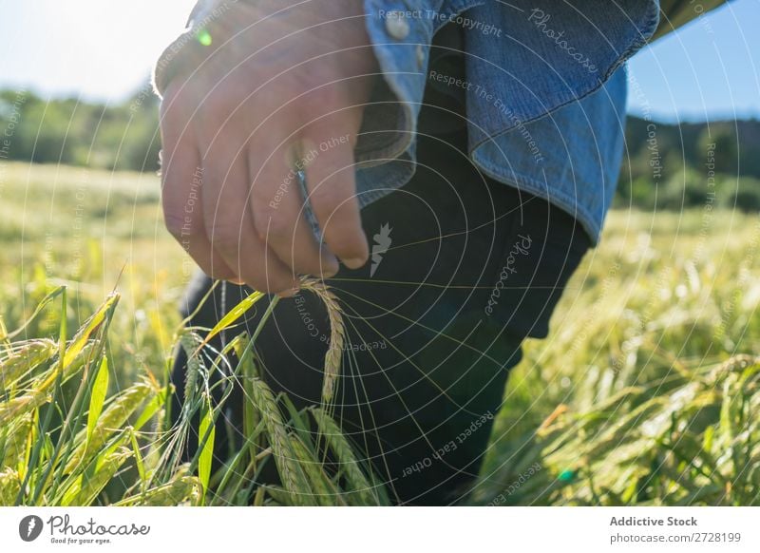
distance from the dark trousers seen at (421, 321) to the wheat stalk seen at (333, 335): 98mm.
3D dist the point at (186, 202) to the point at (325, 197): 71mm.
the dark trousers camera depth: 643mm.
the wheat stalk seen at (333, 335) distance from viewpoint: 558mm.
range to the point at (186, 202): 520mm.
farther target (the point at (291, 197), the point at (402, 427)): The point at (402, 427).
